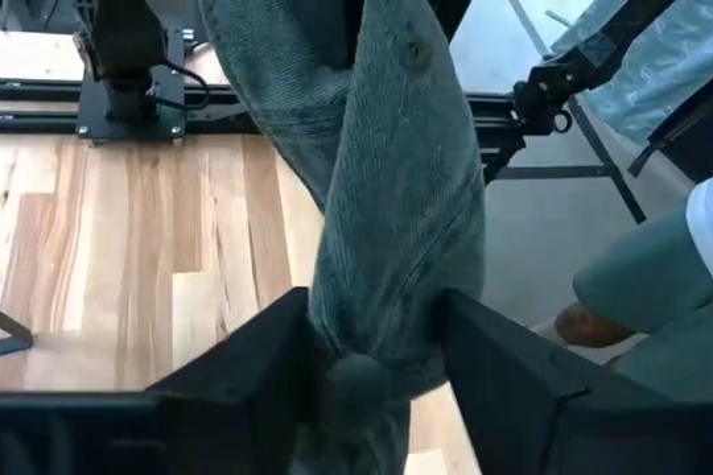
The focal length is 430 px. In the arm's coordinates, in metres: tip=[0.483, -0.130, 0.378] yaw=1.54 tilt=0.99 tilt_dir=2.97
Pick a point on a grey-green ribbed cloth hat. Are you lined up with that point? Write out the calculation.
Grey-green ribbed cloth hat: at (395, 185)
Spot straight below the gripper: (377, 315)
Error right in the image: about -0.004 m
Error up in the image: about 0.018 m
Image right, in the arm's axes = (cos(yaw), sin(yaw)) = (cos(1.54), sin(1.54)) = (0.031, 1.000)
Image up, in the arm's axes = (-sin(yaw), cos(yaw)) = (-1.000, 0.031)
Move = error right * image right + error up * image up = -0.004 * (0.031, 1.000) + 0.018 * (-1.000, 0.031) = (-0.018, -0.003) m
Target = tip + move = (0.483, -0.130) + (-0.018, -0.003) = (0.465, -0.133) m
Length of the move = sqrt((-0.018)^2 + (-0.003)^2) = 0.018 m
Lined up (within 0.02 m)? 0.018 < 0.02, so yes
